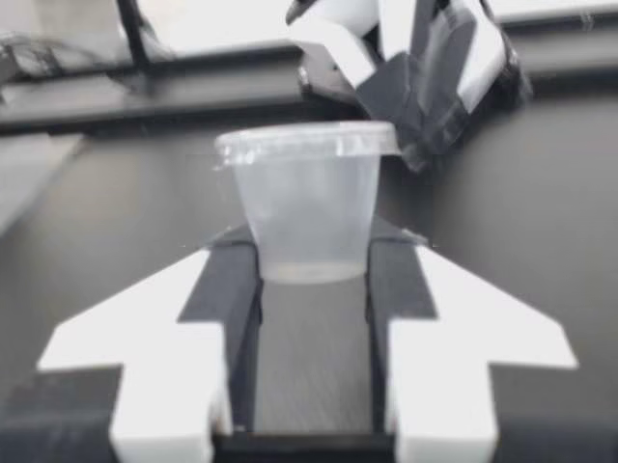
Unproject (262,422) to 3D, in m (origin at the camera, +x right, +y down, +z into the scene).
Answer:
(-0.020, 0.082, 0.278)

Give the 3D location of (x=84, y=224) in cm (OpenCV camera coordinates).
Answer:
(-16.7, -1.2, 46.2)

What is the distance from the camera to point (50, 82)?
2.664 ft

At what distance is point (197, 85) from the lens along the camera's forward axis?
0.709 meters

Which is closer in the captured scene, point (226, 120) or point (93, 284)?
point (93, 284)

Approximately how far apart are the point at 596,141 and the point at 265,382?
319 mm

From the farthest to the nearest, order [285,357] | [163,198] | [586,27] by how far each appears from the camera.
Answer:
[586,27], [163,198], [285,357]

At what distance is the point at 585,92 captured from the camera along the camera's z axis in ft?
1.743

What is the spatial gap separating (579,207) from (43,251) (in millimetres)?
361

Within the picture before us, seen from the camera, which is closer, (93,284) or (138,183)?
(93,284)

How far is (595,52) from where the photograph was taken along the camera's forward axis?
1.947ft

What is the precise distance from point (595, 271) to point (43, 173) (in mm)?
461

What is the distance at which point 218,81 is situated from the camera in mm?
709

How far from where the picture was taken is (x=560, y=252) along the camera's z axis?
0.350m

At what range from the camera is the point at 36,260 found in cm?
42.5

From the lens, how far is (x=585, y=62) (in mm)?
520

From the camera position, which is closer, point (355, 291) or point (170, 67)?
point (355, 291)

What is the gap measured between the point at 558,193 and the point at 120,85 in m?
0.557

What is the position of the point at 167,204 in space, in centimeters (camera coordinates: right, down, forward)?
(-10.6, -2.7, 47.0)

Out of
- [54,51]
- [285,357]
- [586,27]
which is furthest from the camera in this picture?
[54,51]

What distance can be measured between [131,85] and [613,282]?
607 mm

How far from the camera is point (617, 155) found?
43.6 centimetres

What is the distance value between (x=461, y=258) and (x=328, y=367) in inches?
4.37
